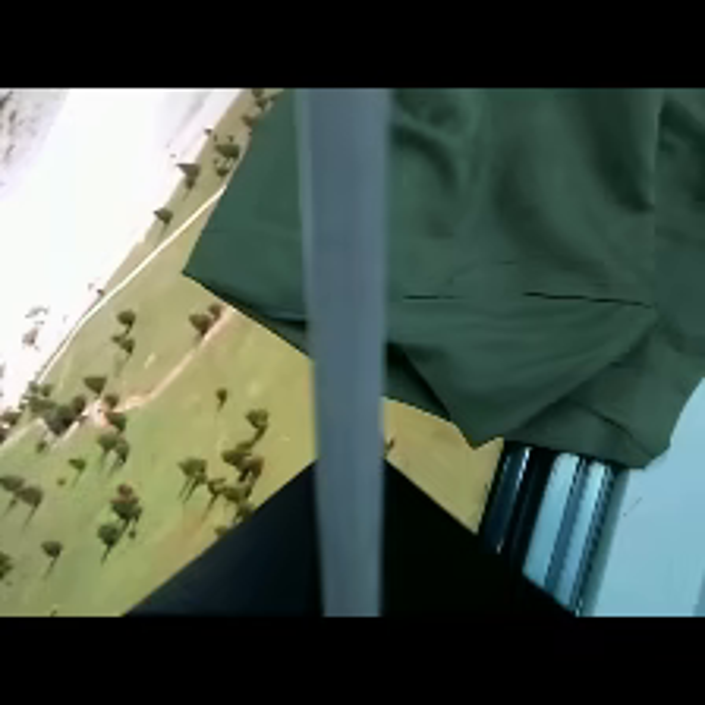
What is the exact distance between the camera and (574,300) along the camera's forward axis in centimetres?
42.6

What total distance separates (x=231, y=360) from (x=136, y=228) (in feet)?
0.304

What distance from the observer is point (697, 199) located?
1.494ft

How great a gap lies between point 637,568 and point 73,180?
387mm

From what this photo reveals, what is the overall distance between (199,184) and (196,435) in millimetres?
144

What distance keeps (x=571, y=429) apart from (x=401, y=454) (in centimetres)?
9.6

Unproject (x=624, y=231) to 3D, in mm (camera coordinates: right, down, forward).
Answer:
(171, -77, 437)

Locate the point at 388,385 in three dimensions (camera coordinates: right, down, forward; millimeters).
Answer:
(34, 12, 429)

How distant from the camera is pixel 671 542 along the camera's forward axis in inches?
16.98

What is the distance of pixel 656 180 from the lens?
45.4 cm

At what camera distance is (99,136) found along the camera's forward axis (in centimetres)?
43.5

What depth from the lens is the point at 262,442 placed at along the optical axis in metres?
0.419

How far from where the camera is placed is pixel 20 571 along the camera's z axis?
39.7cm

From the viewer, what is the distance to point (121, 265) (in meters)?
0.426

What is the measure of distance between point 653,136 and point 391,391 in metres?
0.212

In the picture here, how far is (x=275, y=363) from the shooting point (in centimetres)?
42.4

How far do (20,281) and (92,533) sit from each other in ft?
0.477

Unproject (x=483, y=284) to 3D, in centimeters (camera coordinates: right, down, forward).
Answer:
(8.7, -4.5, 42.9)
